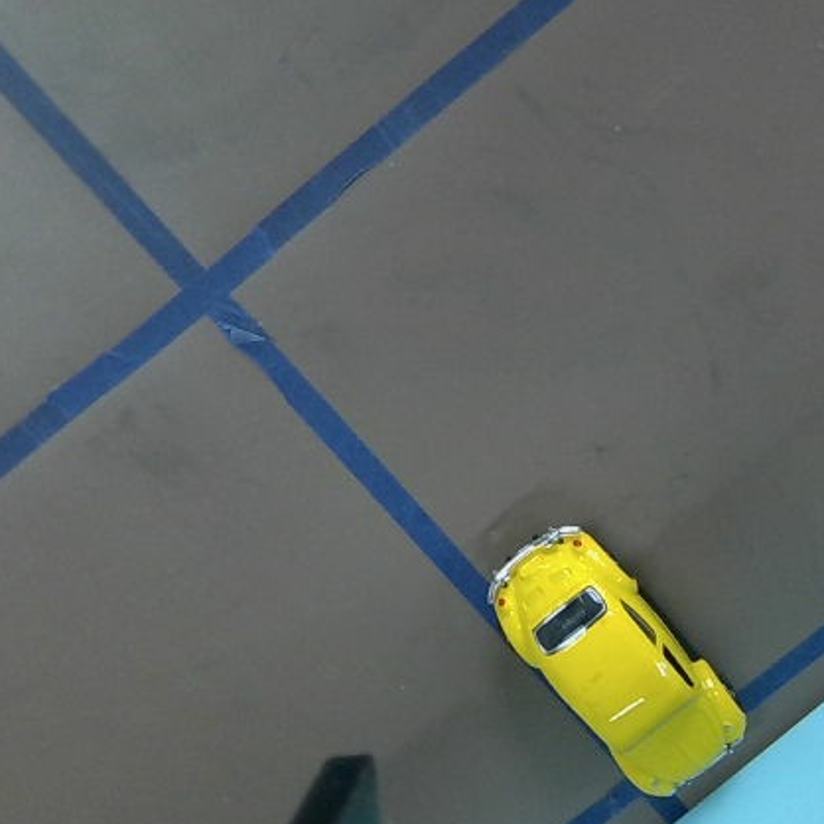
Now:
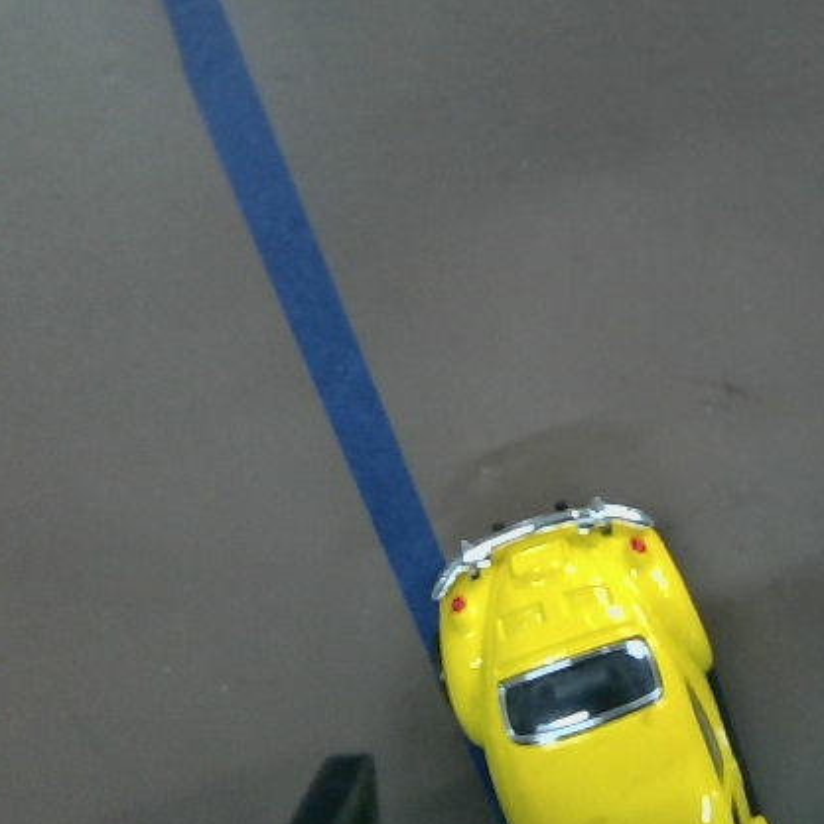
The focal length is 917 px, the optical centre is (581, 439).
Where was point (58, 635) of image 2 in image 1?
[312, 689]
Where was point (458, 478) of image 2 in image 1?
[481, 540]
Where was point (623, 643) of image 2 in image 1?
[584, 591]
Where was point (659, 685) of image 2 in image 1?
[604, 605]
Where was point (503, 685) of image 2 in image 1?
[535, 631]
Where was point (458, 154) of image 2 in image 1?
[424, 389]
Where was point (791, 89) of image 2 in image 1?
[570, 300]
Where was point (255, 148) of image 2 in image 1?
[329, 422]
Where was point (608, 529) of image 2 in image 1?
[560, 540]
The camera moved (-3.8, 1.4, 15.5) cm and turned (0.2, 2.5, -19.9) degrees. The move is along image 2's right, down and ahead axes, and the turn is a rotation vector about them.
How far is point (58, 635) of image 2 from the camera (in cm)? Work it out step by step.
Same point in image 1: (312, 689)
Lens distortion: small
With the camera's turn undone = (312, 689) rotated by (-0.2, -2.5, 19.9) degrees = (197, 581)
Disparity in x = 197 - 58 = 139 px
Pixels from centre = 197 - 581 = -384 px
Depth = (focal length * move right - pixels from centre * move ahead) / disparity = (917 * (-3.8) - (-384) * 15.5) / 139 = (-3484.6 - (-5952)) / 139 = 2467.4 / 139 = 17.8 cm
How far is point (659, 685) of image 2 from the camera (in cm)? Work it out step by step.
Same point in image 1: (604, 605)
Lens distortion: small
With the camera's turn undone = (604, 605) rotated by (-0.2, -2.5, 19.9) degrees = (506, 599)
Disparity in x = 506 - 659 = -153 px
Pixels from centre = 506 - 581 = -75 px
Depth = (focal length * move right - pixels from centre * move ahead) / disparity = (917 * (-3.8) - (-75) * 15.5) / (-153) = (-3484.6 - (-1162.5)) / (-153) = -2322.1 / (-153) = 15.2 cm
